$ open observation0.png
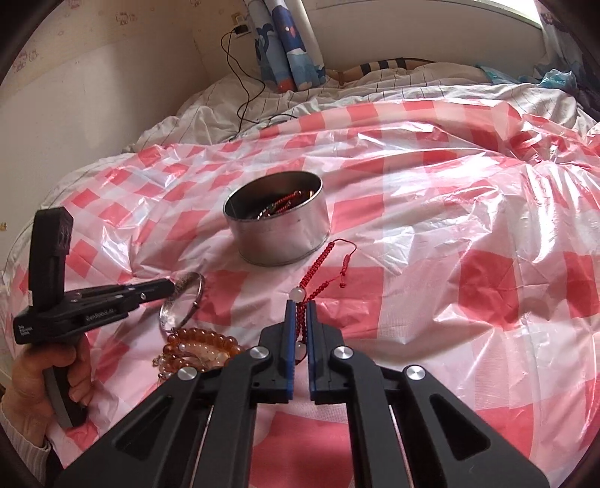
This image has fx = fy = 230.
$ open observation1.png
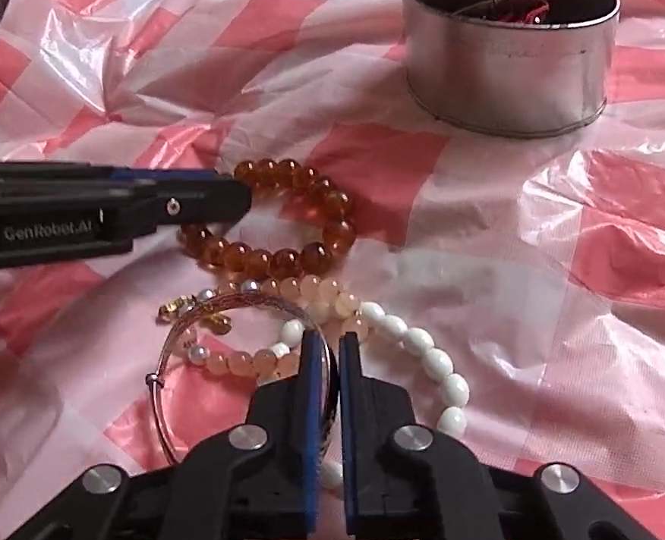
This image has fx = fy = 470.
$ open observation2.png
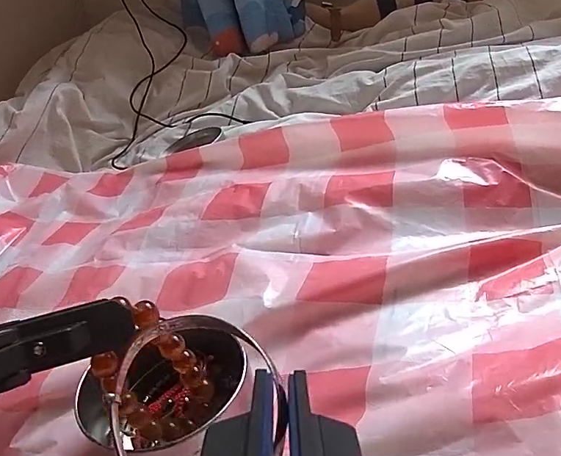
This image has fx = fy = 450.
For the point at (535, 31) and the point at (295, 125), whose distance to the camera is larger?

My answer is the point at (535, 31).

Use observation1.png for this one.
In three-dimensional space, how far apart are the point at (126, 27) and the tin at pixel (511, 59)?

That's roughly 316 mm.

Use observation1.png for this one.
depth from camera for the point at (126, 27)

Somewhere near 320 mm.

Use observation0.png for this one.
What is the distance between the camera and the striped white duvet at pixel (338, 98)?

Approximately 620 mm.

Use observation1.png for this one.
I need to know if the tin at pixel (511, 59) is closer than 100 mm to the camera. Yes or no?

No

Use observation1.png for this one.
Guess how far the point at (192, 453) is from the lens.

The camera is 74 mm from the point at (192, 453).

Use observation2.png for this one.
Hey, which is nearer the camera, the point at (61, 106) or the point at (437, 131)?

I'd say the point at (437, 131).

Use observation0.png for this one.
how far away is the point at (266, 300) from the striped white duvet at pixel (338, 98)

Best guess: 713 mm.

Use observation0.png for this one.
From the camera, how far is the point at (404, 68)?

620 mm from the camera.

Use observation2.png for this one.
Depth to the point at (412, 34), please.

Somewhere near 700 mm.

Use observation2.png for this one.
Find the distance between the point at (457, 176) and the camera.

353 mm or so.

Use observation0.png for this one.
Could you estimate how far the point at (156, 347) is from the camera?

Roughly 175 mm from the viewpoint.

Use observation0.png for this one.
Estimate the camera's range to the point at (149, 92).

It's roughly 624 mm from the lens.

